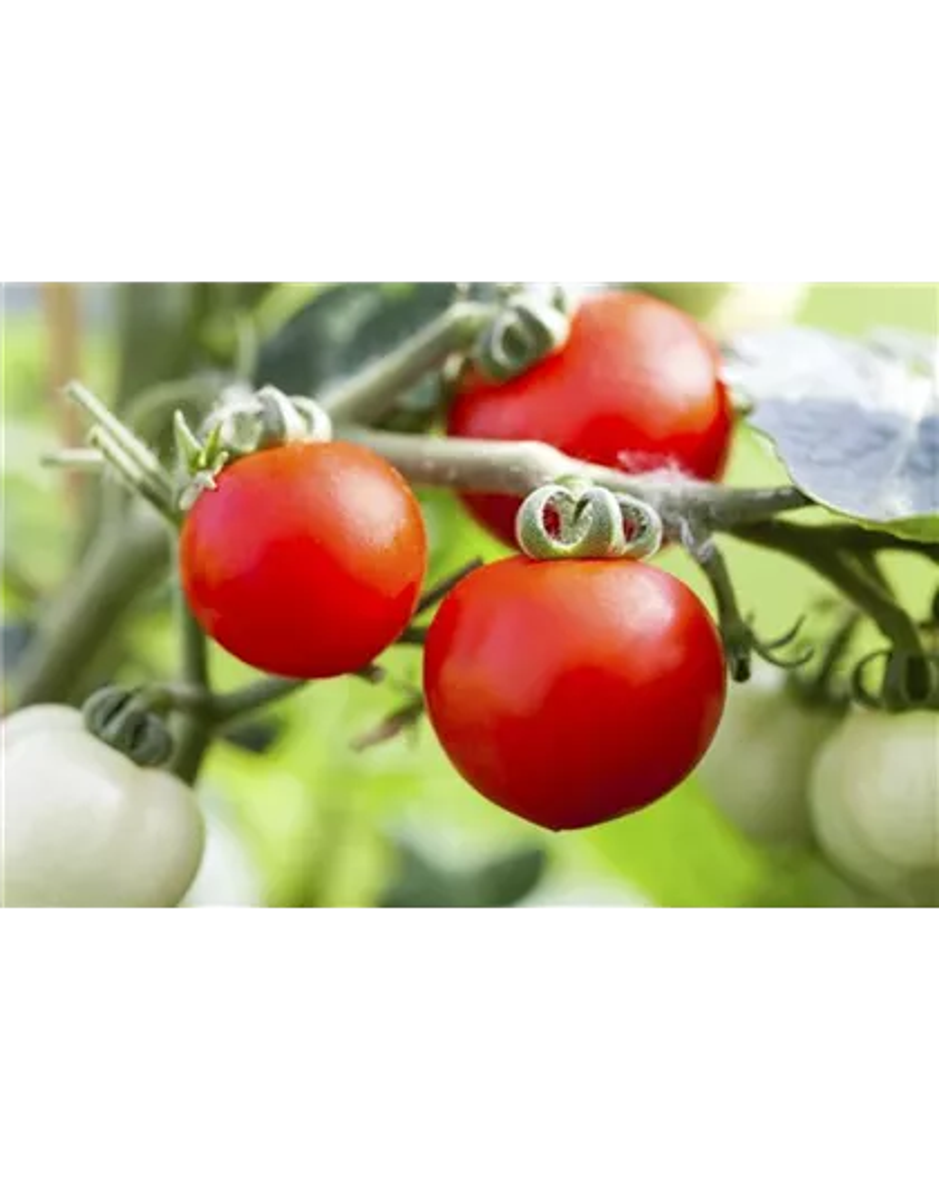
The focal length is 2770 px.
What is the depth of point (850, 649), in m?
0.383
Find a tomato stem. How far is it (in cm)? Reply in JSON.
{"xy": [551, 466], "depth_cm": 34.3}
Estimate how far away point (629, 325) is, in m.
0.366
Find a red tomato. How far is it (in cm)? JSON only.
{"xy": [573, 685], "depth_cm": 32.1}
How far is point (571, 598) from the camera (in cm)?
32.1
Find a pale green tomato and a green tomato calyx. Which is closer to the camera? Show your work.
Pale green tomato: pixel (765, 759), depth ≈ 38.8 cm
Green tomato calyx: pixel (586, 524), depth ≈ 32.5 cm
Comparison: 32.5 < 38.8
Answer: green tomato calyx
